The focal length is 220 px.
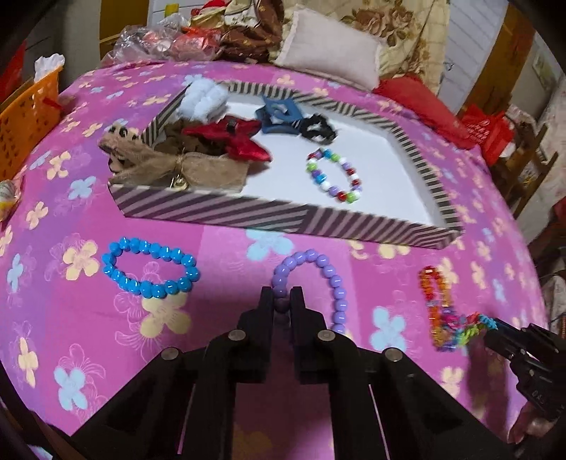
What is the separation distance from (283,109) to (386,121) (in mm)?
181

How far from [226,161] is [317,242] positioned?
0.098 metres

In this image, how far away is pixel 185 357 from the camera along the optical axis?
2.67 inches

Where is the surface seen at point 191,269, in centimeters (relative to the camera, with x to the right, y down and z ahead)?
(-6.0, 2.0, 13.2)

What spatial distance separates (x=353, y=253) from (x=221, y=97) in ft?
0.763

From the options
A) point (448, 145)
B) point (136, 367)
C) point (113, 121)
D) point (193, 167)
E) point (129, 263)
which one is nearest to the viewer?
point (136, 367)

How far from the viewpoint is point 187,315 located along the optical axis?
0.121 m

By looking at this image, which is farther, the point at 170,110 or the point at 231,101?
the point at 231,101

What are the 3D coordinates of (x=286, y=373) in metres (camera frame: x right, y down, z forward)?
(0.002, 0.083, 0.115)

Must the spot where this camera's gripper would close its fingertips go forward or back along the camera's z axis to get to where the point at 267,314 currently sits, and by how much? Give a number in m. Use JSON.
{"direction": "back", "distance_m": 0.037}

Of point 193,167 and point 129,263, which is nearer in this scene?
point 129,263

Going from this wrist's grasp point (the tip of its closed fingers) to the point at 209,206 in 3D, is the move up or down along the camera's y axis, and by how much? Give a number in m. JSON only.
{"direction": "up", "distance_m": 0.056}

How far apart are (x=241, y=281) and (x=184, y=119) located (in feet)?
0.598

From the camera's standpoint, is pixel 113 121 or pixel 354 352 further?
pixel 113 121

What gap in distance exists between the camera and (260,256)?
15.5cm

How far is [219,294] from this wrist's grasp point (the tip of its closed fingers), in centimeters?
4.1

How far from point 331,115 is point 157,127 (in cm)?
24.8

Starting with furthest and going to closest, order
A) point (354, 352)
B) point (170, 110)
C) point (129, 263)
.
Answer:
1. point (170, 110)
2. point (129, 263)
3. point (354, 352)

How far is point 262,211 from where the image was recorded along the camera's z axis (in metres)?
0.145

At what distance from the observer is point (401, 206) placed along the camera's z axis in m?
0.225

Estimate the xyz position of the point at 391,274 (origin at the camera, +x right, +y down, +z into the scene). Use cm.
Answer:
(9.4, 3.2, 17.2)

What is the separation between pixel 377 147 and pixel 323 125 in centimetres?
9.4

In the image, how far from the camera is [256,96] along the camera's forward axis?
0.877 feet

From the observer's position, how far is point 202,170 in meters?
0.159

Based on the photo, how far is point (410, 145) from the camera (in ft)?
0.874

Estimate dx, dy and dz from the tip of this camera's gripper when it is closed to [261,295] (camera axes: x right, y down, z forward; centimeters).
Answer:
(-1.1, -0.4, -1.9)

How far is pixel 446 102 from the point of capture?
0.808 meters
